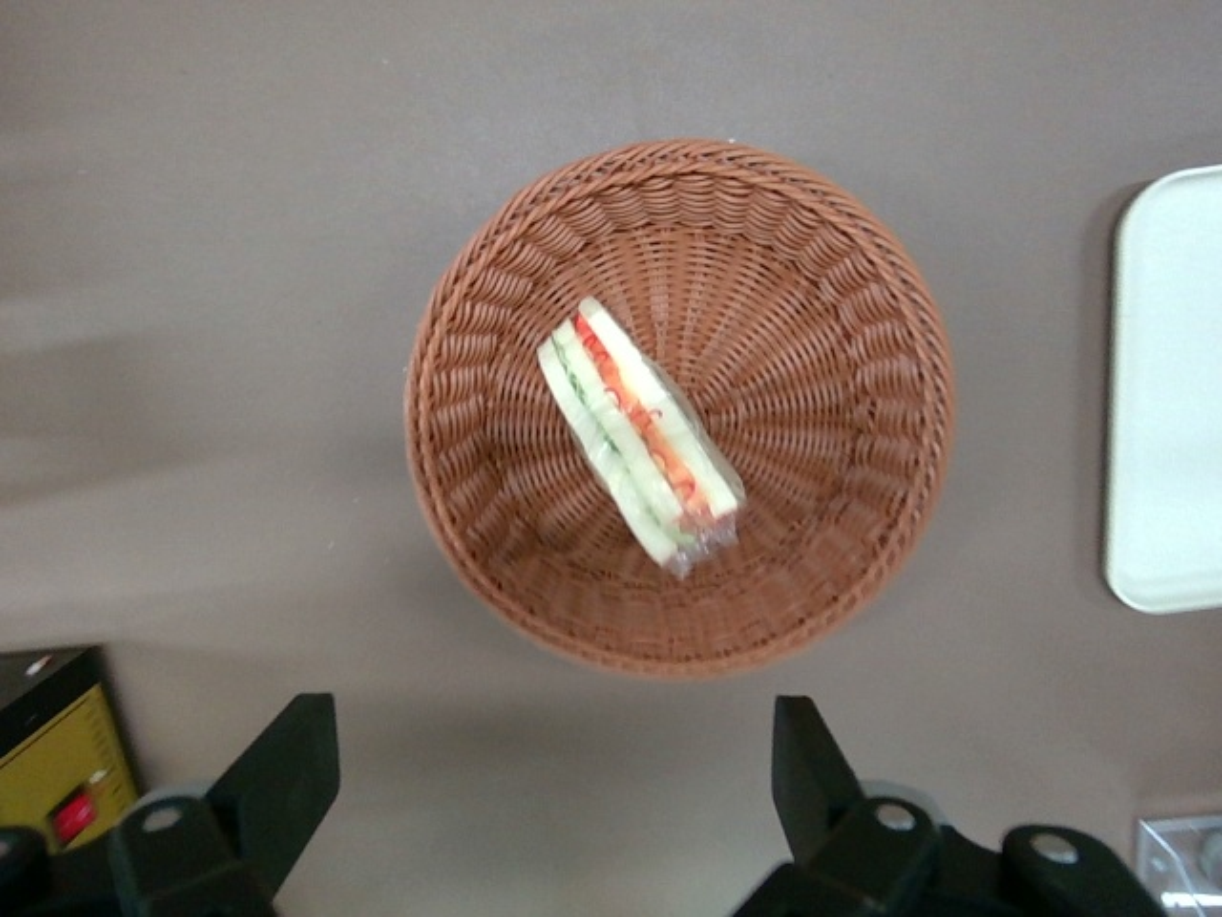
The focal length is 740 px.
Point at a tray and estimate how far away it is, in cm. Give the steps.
Pixel: (1169, 383)
Edges: (1161, 178), (1161, 614)
Apparent size = 614 - 178 = 436 px
Real size ≈ 26.3 cm
Distance = focal length × real size / apparent size = 740 × 26.3 / 436 = 44.6 cm
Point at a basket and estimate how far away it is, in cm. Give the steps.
Pixel: (478, 478)
Edges: (405, 407), (951, 407)
Apparent size = 951 - 405 = 546 px
Real size ≈ 28.8 cm
Distance = focal length × real size / apparent size = 740 × 28.8 / 546 = 39.0 cm
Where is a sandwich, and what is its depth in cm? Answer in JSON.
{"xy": [636, 436], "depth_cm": 35.5}
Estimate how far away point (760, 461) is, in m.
0.440
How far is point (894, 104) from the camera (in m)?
0.403
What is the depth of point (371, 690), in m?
0.498
